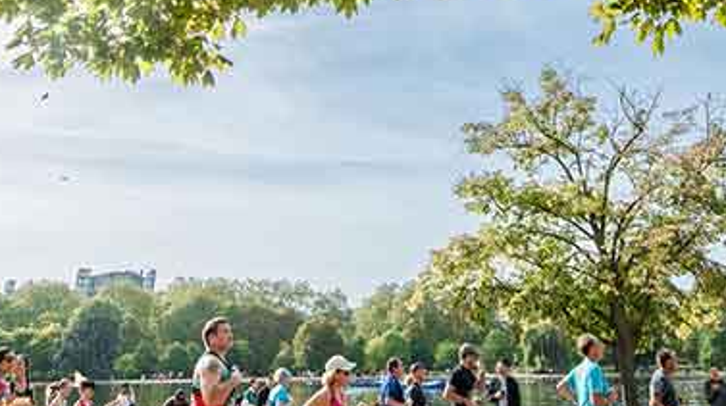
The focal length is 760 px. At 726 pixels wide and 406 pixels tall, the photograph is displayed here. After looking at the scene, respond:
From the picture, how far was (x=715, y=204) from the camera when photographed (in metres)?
14.9

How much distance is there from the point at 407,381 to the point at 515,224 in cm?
480

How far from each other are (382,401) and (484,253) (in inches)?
203

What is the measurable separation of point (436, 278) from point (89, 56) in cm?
1112

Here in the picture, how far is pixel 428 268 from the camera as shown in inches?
659

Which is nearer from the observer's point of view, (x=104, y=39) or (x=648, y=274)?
(x=104, y=39)

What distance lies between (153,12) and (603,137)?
40.9ft

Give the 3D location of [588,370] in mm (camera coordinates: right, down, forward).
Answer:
(2510, 1863, 8138)

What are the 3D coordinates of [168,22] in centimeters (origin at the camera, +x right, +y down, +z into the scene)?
(-150, -143, 624)

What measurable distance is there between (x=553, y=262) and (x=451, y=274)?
222 centimetres

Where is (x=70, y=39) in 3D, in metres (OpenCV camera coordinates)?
(-2.26, -1.30, 6.37)

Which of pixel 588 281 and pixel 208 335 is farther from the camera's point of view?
pixel 588 281

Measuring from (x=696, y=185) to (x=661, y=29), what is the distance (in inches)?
370

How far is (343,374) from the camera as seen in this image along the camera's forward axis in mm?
7888

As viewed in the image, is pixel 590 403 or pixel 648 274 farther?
pixel 648 274

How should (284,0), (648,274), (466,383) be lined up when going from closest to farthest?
(284,0), (466,383), (648,274)

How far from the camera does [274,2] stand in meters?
6.03

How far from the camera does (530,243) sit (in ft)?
52.3

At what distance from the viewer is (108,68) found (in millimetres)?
6563

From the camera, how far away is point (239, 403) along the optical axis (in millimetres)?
18020

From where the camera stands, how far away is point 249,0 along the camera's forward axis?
5.98m

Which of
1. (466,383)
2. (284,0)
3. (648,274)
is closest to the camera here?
(284,0)

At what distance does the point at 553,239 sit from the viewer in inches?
627
